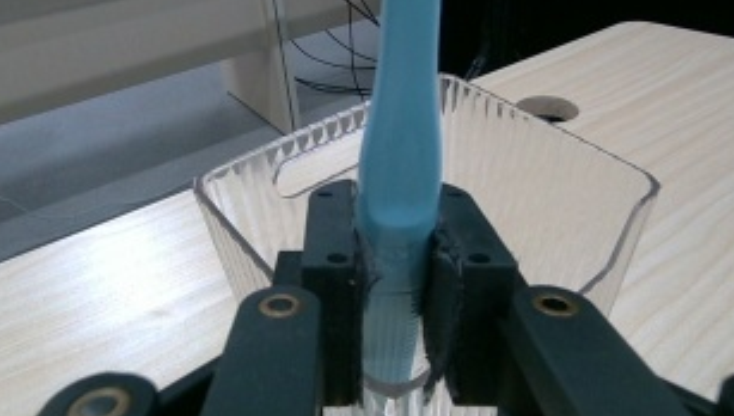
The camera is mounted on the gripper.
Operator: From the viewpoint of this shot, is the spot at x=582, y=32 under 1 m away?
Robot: No
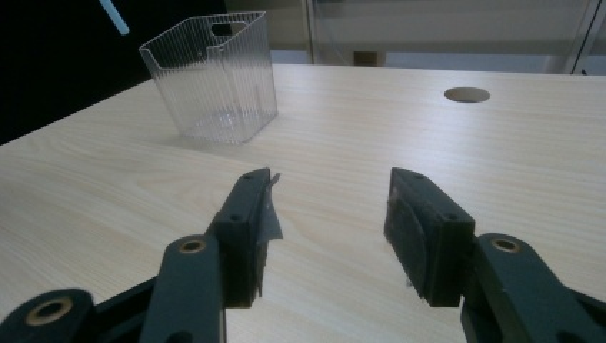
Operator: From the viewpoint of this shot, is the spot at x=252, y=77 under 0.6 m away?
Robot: Yes
